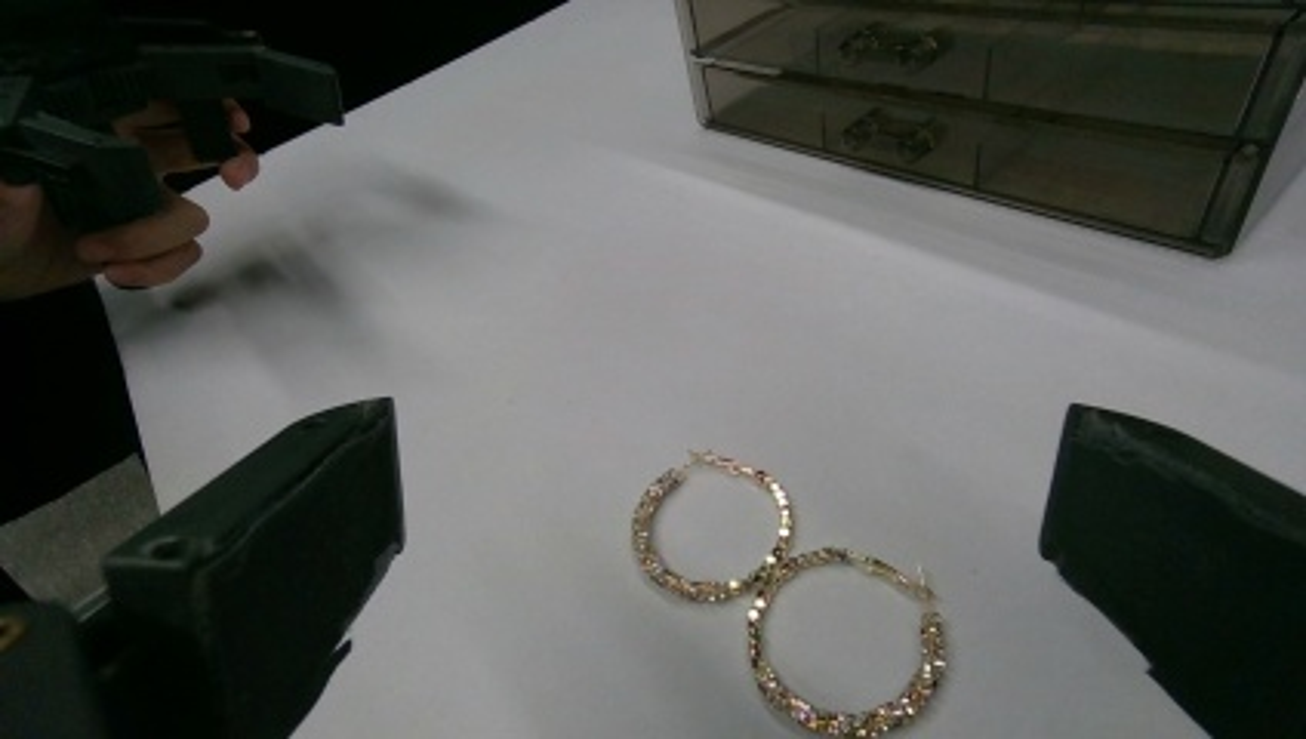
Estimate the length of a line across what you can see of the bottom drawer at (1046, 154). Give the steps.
Physical size ≈ 22.1 cm
Endpoints: (700, 68), (1244, 204)
Size in pixels = sqrt((1244 - 700)^2 + (204 - 68)^2) = 561 px
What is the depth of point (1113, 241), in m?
0.217
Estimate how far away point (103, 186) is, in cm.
22.0
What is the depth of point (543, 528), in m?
0.196
